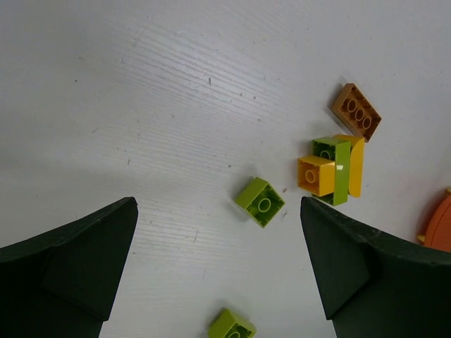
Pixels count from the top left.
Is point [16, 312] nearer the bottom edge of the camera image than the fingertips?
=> Yes
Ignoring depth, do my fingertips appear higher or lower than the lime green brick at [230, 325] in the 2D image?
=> Higher
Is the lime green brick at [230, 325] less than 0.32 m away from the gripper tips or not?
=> Yes
